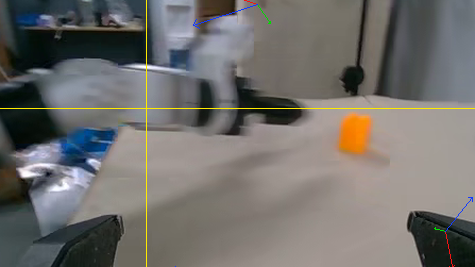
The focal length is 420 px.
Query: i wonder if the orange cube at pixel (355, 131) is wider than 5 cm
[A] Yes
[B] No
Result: [B]
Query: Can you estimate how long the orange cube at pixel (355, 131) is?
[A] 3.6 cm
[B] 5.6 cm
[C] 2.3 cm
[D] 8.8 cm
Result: [B]
